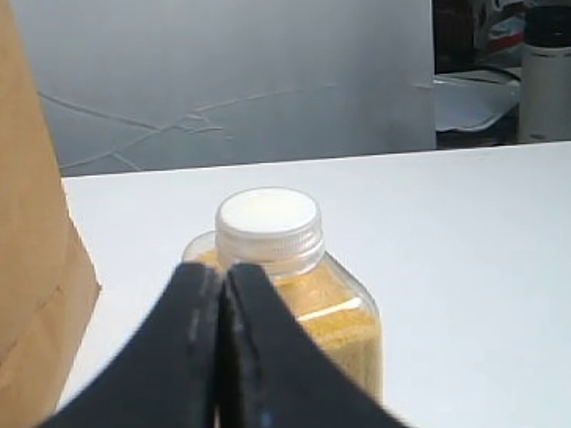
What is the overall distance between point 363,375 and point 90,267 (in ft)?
0.93

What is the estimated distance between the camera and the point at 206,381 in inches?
3.39

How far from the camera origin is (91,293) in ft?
1.74

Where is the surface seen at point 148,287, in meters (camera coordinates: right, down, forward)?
(-0.098, 0.053, 0.551)

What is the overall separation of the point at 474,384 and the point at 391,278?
0.378 feet

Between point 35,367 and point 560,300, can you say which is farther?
point 560,300

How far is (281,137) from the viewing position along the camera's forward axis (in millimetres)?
1010

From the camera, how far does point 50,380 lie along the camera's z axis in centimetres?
42.9

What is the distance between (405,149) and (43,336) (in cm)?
68.8

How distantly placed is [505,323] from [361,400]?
1.471 feet

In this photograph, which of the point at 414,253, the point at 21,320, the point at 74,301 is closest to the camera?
the point at 21,320

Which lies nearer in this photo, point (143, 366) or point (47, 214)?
point (143, 366)

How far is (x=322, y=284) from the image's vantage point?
0.30 metres

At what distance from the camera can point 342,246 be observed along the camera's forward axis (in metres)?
0.59

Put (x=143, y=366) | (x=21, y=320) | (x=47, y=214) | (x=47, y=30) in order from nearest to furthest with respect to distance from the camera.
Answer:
(x=143, y=366) → (x=21, y=320) → (x=47, y=214) → (x=47, y=30)

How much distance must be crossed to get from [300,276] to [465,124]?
119.3cm

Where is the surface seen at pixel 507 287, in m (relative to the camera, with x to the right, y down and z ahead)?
(0.147, 0.048, 0.543)

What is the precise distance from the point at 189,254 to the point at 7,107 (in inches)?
5.07

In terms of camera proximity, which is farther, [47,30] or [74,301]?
[47,30]

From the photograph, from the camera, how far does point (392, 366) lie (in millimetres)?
472

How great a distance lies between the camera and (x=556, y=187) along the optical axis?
26.61 inches

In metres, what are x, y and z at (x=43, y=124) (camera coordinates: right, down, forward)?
(-0.142, -0.052, 0.442)

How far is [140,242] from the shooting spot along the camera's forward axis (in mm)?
609
